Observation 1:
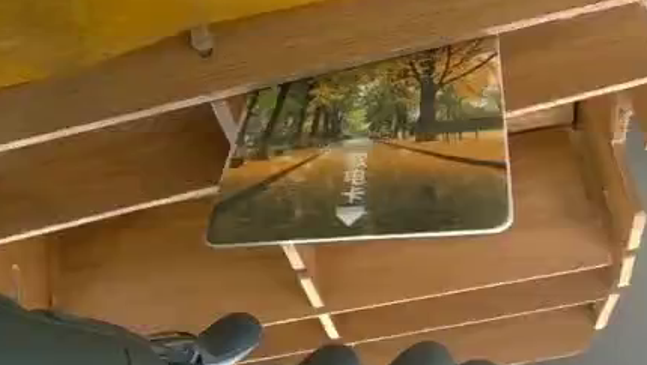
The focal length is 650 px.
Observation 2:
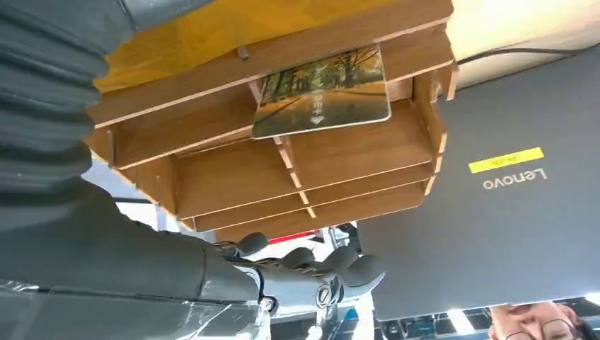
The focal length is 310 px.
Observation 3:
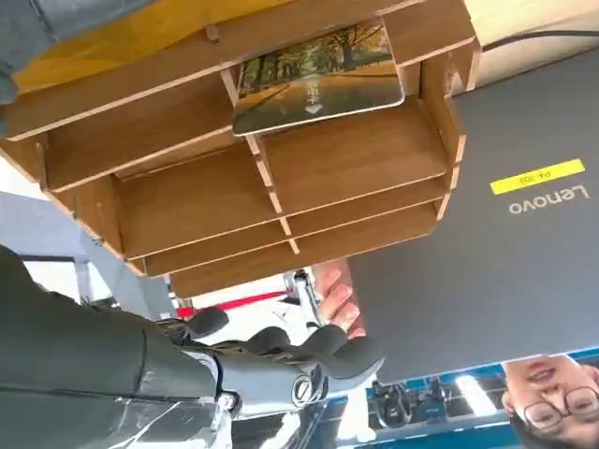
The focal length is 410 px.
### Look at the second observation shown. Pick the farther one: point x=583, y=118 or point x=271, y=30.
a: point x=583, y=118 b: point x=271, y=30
a

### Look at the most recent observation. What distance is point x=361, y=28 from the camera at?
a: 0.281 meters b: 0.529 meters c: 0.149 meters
c

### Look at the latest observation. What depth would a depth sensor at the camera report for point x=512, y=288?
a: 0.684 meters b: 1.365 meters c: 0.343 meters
c

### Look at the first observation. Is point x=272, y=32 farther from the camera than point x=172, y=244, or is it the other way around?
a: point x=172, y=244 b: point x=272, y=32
a

